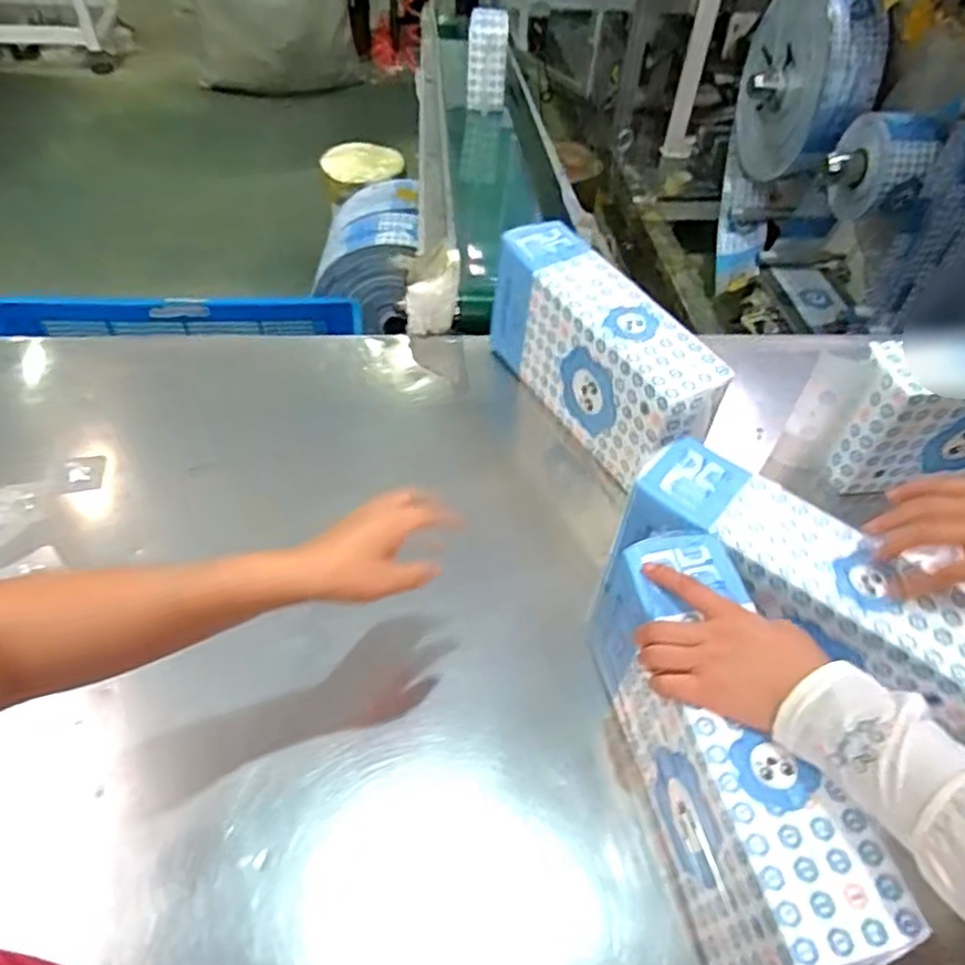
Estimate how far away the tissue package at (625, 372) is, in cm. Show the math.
Edges: (501, 238), (704, 439)
Actual span ≈ 34.1 cm
Span in the image = √((704 - 501)² + (439 - 238)²) = 286 px
Focal length ≈ 680 px
Distance from the camera = focal length × actual span / span in the image = 680 × 34.1 / 286 = 81.1 cm
